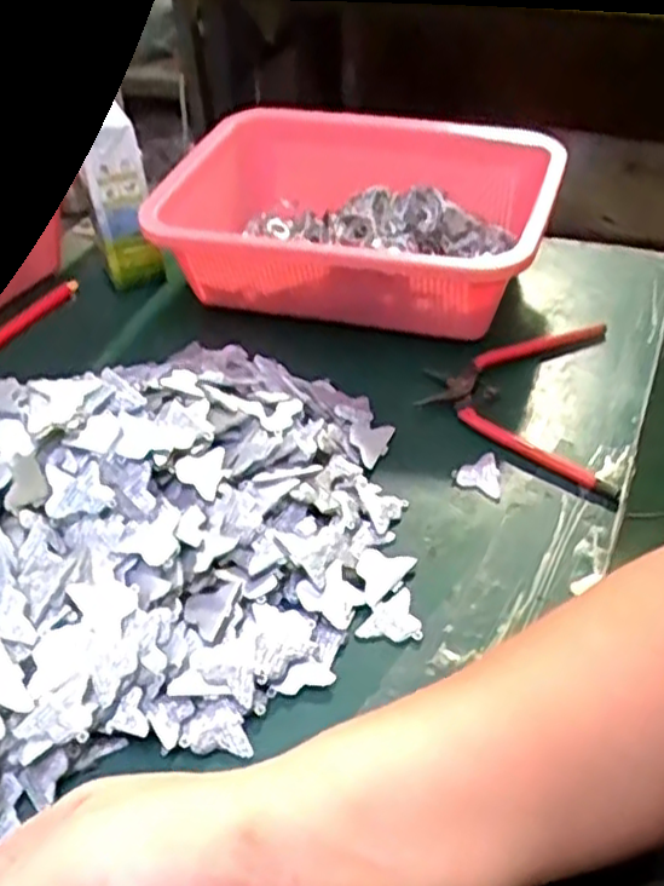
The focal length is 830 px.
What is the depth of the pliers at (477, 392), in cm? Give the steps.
Opposite edges: (426, 370), (617, 500)
Real size across the line of sight ≈ 14.2 cm
Apparent size = √((617 - 426)² + (500 - 370)²) = 231 px
Distance = focal length · real size / apparent size = 830 · 14.2 / 231 = 51.0 cm
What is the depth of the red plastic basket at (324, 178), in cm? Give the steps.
Opposite edges: (147, 197), (540, 241)
Real size across the line of sight ≈ 28.2 cm
Apparent size = √((540 - 147)² + (241 - 197)²) = 395 px
Distance = focal length · real size / apparent size = 830 · 28.2 / 395 = 59.3 cm
